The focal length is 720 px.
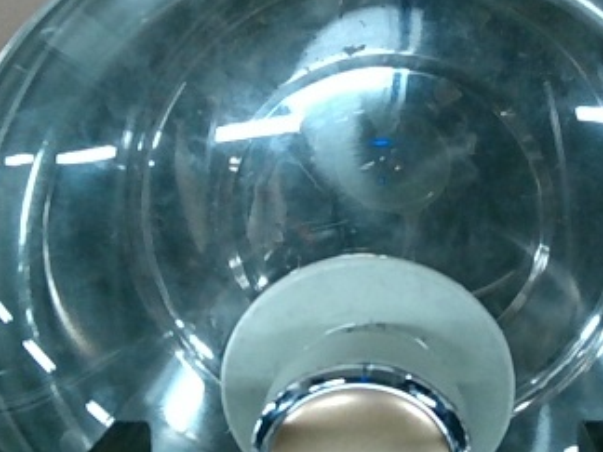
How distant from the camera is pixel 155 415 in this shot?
0.216 m

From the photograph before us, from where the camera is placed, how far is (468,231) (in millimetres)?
188

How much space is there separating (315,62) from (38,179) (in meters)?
0.080

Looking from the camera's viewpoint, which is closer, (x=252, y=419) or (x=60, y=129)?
(x=252, y=419)

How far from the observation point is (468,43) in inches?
6.78

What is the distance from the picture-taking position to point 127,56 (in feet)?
0.611

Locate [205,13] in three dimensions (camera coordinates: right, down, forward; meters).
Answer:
(-0.023, -0.053, 0.180)

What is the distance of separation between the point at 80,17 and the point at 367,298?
97 mm

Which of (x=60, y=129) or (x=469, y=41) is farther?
(x=60, y=129)

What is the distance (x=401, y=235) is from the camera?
191 millimetres

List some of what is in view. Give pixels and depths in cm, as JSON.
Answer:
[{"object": "lid", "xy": [369, 212], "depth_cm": 19.0}]

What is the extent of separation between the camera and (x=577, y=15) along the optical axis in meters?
0.160

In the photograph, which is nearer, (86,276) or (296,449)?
(296,449)

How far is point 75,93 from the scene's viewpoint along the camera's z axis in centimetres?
19.1

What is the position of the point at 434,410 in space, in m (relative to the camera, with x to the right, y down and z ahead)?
(0.026, 0.035, 0.139)

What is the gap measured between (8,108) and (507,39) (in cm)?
12.6

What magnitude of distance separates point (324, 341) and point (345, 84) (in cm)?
6.7

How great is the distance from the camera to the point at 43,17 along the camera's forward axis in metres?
0.179
